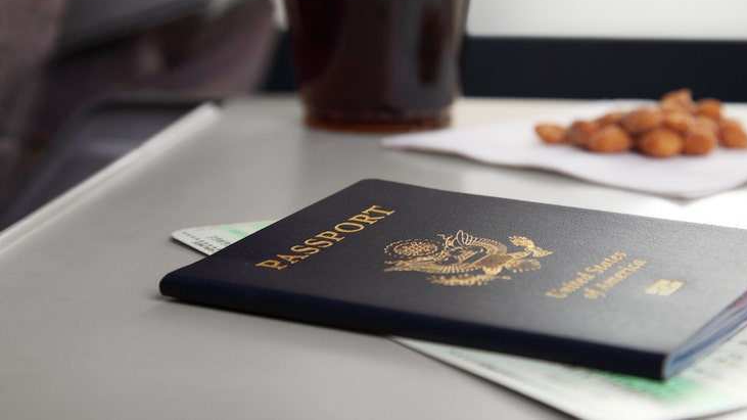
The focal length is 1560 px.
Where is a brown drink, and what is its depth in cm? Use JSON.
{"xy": [377, 39], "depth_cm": 53.7}
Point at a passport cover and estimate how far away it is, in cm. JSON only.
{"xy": [502, 277], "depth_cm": 37.1}
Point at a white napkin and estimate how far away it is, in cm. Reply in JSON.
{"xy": [643, 168], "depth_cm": 49.7}
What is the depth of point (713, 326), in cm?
34.9
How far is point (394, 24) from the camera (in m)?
0.535
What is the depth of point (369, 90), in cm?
54.5
